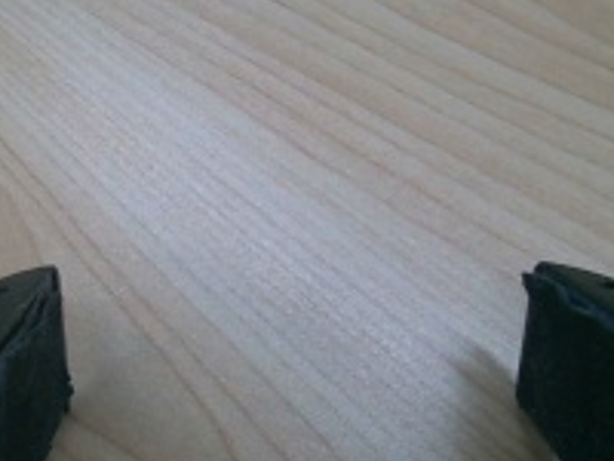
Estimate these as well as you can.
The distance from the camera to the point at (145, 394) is 10 cm.
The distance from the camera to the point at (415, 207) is 13 cm.
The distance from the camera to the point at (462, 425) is 11 cm.
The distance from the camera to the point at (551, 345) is 9 cm.
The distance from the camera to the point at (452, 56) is 15 cm.
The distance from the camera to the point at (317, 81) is 14 cm.
